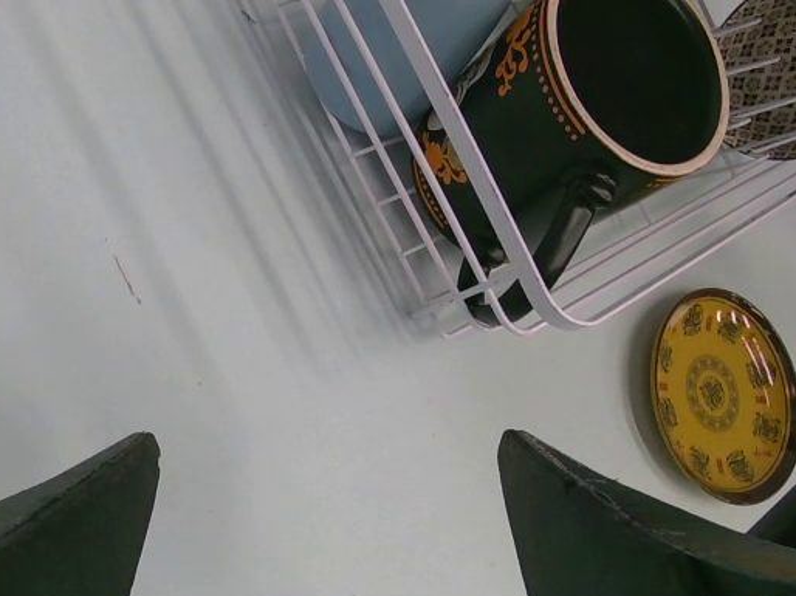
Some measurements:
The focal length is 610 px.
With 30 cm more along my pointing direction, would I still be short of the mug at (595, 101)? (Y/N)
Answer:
N
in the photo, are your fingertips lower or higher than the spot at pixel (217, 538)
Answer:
higher
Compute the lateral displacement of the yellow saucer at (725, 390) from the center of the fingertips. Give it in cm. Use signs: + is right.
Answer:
28.0
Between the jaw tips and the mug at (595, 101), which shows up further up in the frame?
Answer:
the mug at (595, 101)
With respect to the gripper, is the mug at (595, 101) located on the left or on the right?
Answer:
right
